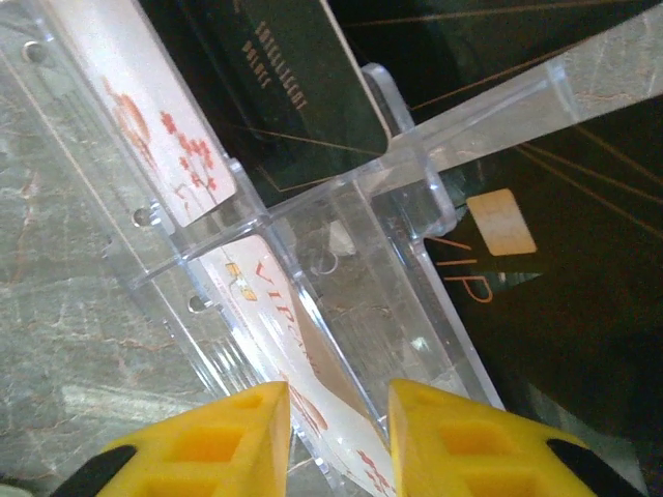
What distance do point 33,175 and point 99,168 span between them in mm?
22

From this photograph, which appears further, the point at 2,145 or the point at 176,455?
the point at 2,145

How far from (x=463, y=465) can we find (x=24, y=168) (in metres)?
0.159

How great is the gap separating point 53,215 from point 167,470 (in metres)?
0.119

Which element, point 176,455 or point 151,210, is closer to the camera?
point 176,455

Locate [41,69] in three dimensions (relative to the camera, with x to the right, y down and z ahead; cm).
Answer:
(-9.7, -5.8, 13.3)

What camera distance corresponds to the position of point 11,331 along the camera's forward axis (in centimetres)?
14.5

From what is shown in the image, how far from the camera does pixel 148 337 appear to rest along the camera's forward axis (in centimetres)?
15.1

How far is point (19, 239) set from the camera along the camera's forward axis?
14.1 cm

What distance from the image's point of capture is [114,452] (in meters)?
0.063

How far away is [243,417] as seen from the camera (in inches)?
2.87

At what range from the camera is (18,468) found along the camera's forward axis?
0.153m

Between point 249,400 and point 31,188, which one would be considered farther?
point 31,188

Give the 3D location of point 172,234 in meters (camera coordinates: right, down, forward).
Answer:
(-0.059, -0.004, 0.146)

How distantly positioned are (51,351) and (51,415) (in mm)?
26

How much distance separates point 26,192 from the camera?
13.9cm

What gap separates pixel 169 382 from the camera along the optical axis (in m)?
0.155

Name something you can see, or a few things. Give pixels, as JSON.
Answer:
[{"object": "white flower-printed card", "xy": [156, 124]}]
